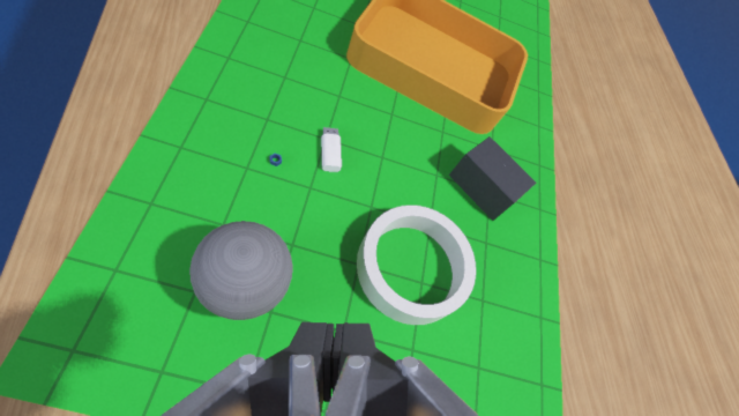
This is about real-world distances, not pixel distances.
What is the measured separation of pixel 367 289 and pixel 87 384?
19.3 centimetres

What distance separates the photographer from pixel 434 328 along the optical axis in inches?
13.71

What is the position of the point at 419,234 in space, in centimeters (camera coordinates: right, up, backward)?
(4.5, -2.3, -38.5)

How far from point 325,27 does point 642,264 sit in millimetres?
415

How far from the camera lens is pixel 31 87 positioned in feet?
4.010

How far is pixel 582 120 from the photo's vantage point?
521 mm

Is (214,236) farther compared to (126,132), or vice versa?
(126,132)

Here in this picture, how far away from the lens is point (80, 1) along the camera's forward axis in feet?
4.597

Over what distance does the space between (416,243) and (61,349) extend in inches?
10.44

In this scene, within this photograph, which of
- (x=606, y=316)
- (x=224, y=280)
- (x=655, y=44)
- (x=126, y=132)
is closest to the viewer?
(x=224, y=280)

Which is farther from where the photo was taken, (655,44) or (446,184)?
(655,44)

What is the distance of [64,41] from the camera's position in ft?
4.326

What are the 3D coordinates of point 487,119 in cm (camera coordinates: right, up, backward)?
(12.0, 9.0, -44.1)

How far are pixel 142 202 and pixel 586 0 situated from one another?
2.195ft

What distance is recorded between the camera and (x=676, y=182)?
51.5cm

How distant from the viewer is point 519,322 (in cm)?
37.1

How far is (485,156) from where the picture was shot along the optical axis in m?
0.395
